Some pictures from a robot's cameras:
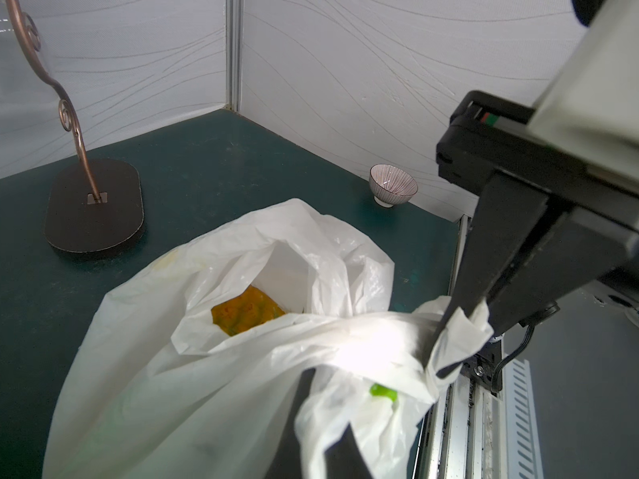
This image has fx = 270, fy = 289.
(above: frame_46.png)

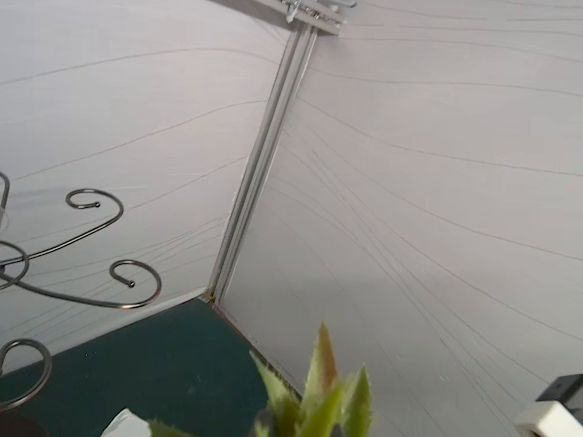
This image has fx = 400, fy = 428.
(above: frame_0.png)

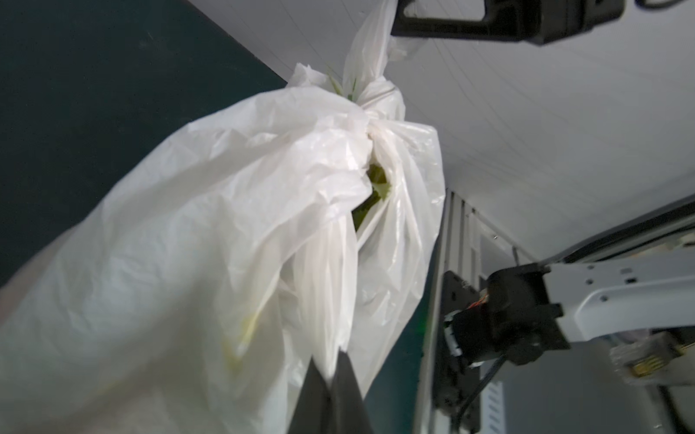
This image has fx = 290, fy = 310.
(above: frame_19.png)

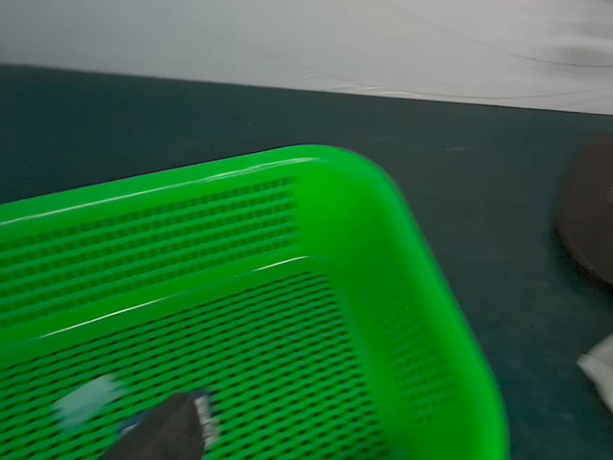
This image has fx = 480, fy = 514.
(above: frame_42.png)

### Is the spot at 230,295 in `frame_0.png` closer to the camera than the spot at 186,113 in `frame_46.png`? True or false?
false

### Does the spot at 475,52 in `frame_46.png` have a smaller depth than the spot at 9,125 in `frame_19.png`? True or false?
false

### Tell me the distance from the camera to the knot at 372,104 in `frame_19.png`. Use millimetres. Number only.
127

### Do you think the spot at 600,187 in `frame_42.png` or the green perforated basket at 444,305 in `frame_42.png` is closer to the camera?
green perforated basket at 444,305 in `frame_42.png`

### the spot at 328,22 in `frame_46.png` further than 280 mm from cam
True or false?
true

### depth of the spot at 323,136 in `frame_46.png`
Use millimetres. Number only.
733

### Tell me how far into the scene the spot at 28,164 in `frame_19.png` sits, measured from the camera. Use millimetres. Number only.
256

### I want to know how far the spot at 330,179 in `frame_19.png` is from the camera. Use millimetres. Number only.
95

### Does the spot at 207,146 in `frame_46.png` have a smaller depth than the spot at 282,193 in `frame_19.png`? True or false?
false

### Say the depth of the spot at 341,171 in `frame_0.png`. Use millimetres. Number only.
678

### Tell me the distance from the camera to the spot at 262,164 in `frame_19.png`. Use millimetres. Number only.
85

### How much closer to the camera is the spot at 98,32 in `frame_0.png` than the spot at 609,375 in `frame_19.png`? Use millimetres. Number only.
172

